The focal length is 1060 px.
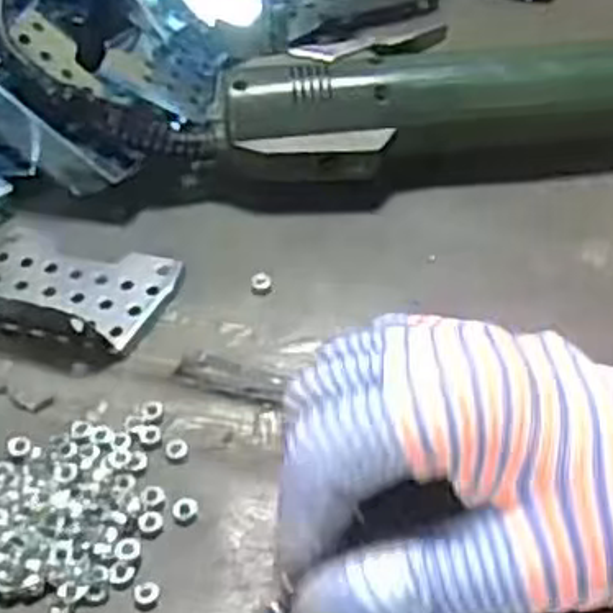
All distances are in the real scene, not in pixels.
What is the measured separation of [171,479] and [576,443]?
13.6 cm

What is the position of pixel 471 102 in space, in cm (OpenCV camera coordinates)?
(6.3, -7.9, 40.5)

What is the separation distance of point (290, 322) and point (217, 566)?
96 mm

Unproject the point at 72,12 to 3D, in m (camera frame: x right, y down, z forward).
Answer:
(-0.101, -0.128, 0.461)

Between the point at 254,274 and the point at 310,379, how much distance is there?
0.113 metres

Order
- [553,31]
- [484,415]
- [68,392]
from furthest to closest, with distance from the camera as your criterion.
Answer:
1. [553,31]
2. [68,392]
3. [484,415]

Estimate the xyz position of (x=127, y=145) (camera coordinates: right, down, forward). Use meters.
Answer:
(-0.068, -0.061, 0.403)

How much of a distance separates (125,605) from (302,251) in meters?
0.151

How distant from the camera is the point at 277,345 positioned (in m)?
0.370

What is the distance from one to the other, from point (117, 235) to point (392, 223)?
0.349 feet

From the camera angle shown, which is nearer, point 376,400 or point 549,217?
point 376,400

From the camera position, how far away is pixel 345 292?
38.7 cm

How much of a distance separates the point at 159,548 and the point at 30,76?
0.590ft

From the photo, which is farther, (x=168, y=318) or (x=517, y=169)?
(x=517, y=169)

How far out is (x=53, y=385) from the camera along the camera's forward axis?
36.0cm

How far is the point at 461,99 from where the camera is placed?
15.94 inches

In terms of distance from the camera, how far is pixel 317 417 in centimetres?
26.0

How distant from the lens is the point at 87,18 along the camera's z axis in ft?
1.527

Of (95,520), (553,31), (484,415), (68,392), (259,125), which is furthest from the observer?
(553,31)

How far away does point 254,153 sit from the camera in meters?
0.402

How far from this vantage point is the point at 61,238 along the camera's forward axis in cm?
40.5

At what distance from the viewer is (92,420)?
1.145ft

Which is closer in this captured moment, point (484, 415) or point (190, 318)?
point (484, 415)
